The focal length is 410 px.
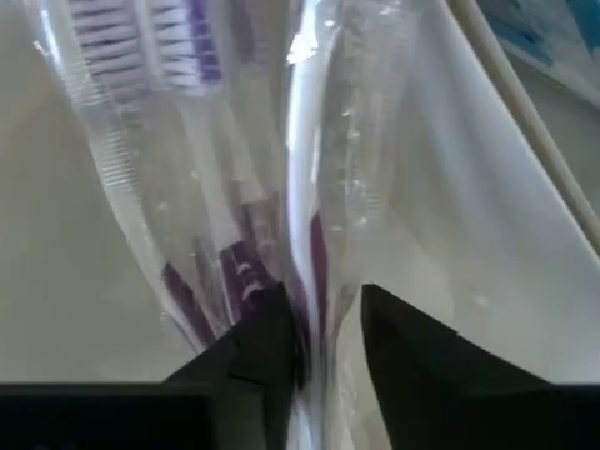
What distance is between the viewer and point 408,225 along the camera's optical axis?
0.157 meters

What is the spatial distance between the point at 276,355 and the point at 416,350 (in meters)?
0.024

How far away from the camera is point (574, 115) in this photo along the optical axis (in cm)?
17.4

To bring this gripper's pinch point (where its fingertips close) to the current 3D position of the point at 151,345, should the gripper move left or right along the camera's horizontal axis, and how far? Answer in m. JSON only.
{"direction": "left", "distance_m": 0.062}

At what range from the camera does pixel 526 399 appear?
43mm

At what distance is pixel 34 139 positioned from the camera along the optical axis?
12.2cm

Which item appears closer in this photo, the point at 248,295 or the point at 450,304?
the point at 248,295

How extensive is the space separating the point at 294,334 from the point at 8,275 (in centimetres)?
10.2

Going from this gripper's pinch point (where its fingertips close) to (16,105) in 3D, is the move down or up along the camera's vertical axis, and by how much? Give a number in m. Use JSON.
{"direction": "up", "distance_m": 0.056}

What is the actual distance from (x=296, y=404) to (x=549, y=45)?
140 mm

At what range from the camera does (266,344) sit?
7.0 cm

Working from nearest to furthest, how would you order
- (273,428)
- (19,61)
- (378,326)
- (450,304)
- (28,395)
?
(28,395)
(273,428)
(378,326)
(19,61)
(450,304)

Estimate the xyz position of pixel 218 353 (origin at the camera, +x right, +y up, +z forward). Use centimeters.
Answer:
(-1.4, -2.1, 6.7)

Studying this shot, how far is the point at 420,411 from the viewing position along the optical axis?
0.069m

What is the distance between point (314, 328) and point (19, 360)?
0.356 ft

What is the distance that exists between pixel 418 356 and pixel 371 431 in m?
0.109

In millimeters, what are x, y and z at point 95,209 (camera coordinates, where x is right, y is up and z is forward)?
(-66, 5, 129)

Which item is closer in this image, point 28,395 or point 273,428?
point 28,395

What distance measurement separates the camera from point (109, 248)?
0.133 meters

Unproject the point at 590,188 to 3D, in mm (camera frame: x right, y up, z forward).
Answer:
(129, 16, 181)

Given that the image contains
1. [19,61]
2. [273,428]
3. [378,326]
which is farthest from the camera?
[19,61]

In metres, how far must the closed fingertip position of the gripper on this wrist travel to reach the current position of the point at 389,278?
0.059

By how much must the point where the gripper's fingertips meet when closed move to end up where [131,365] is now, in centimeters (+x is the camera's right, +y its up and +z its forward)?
(-6.9, -3.1, 3.4)

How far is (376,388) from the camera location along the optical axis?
3.64 inches

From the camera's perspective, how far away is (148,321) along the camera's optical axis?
143 millimetres

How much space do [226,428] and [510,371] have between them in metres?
0.046

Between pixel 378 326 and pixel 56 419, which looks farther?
pixel 378 326
